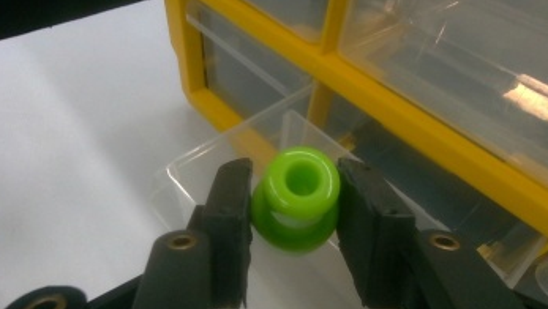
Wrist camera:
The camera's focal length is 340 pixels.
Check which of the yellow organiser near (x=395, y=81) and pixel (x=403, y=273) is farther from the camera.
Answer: yellow organiser near (x=395, y=81)
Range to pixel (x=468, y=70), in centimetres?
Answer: 13.2
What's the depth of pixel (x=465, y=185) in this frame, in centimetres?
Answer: 15.2
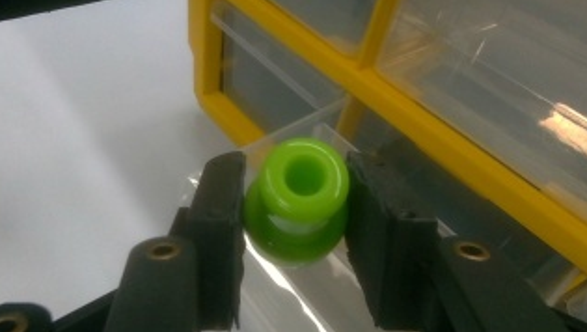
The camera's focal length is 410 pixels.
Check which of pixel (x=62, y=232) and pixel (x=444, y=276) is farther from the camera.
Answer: pixel (x=62, y=232)
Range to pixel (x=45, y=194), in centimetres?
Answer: 25.7
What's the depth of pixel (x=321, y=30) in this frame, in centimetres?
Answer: 21.1
